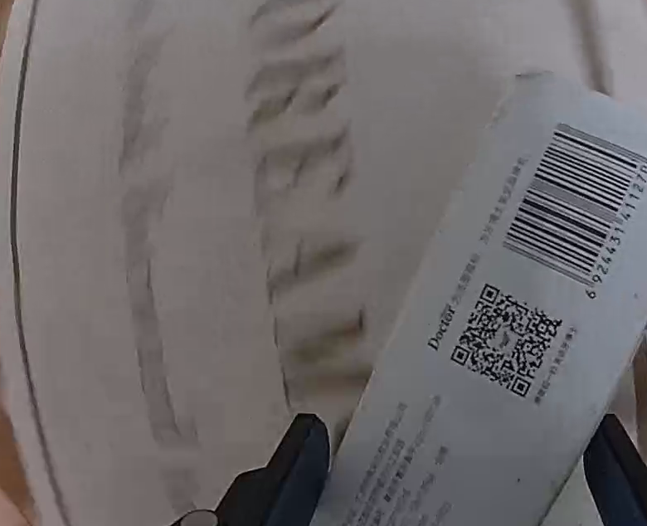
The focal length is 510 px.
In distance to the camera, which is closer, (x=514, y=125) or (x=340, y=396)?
(x=514, y=125)

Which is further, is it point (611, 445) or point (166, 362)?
point (166, 362)

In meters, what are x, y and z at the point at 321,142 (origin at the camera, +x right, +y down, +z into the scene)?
(-0.002, -0.036, 0.152)

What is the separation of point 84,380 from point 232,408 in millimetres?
71

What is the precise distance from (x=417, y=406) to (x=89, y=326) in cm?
13.6

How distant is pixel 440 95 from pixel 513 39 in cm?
2.8

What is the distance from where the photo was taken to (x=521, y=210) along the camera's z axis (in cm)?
9.6

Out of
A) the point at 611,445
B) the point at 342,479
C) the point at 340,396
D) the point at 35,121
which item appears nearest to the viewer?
the point at 611,445

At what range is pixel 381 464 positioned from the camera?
0.340ft

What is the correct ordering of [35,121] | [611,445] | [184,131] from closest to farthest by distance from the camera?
[611,445]
[184,131]
[35,121]

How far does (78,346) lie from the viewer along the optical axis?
0.599 ft

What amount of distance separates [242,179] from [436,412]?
0.316ft

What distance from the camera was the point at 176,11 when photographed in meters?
0.174

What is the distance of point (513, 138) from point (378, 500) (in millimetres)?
84

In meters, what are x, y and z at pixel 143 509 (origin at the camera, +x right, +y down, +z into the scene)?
(-0.075, 0.091, 0.171)

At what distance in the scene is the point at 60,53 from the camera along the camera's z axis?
197 millimetres

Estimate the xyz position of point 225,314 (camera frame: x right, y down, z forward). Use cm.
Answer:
(-3.2, 1.6, 16.0)

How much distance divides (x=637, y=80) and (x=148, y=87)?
164mm

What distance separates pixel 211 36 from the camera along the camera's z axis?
0.167 metres

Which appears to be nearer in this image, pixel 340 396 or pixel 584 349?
pixel 584 349

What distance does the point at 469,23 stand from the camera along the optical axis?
135 millimetres

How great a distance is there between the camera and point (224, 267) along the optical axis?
16.1cm

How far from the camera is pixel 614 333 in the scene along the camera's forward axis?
85 millimetres
